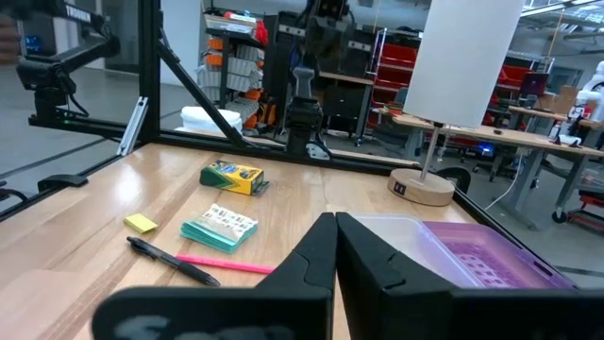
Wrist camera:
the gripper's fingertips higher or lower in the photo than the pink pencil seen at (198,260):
higher
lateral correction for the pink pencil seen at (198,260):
left
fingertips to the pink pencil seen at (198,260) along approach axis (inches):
8
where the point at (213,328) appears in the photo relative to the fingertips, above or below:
below
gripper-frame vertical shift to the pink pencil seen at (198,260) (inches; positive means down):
7
